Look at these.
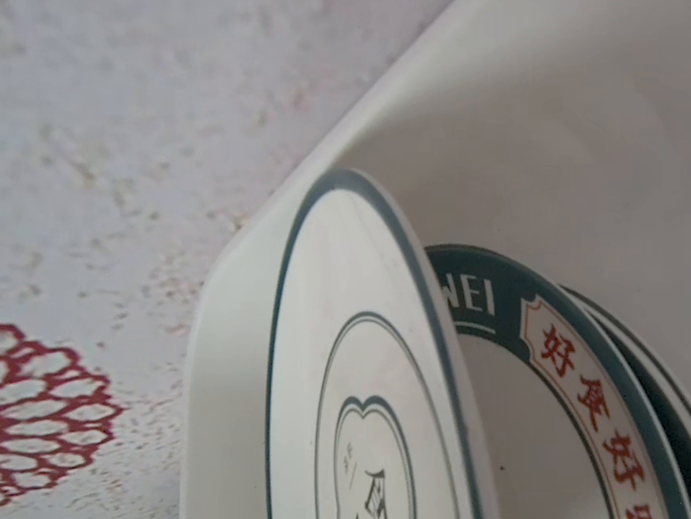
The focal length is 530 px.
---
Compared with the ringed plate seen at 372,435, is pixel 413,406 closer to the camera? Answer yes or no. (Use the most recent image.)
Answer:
yes
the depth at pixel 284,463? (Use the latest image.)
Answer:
206 mm
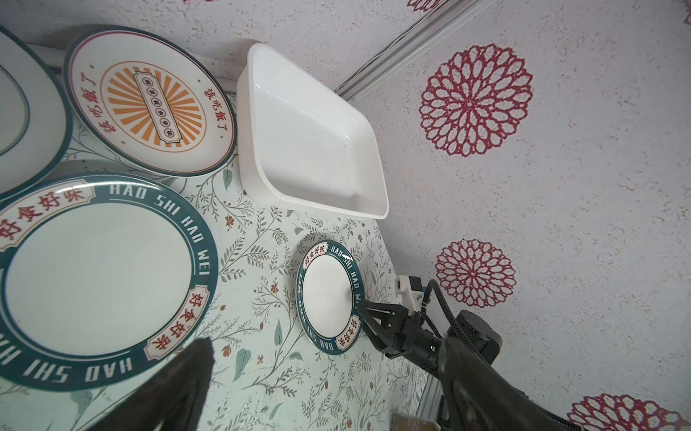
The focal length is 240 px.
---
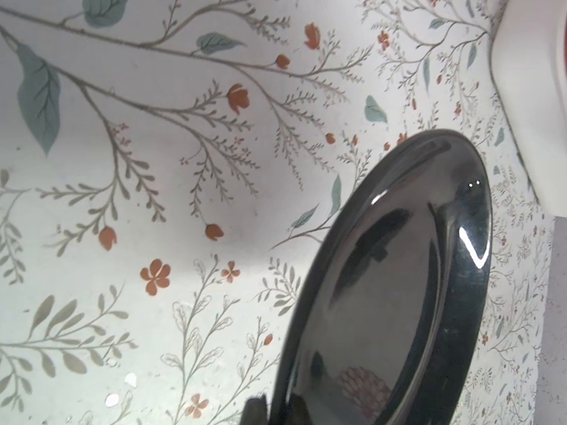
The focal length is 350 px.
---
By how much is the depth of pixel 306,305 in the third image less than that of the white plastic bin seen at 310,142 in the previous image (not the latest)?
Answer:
420 mm
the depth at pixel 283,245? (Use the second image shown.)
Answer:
397 mm
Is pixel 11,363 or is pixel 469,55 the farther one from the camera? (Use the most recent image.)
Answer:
pixel 469,55
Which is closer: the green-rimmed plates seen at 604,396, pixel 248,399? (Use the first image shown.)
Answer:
the green-rimmed plates seen at 604,396
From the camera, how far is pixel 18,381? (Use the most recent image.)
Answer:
145 mm
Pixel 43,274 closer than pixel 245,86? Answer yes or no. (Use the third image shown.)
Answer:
yes
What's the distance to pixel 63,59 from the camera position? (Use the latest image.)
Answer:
148 mm
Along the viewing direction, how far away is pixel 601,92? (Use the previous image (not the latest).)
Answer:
417 mm
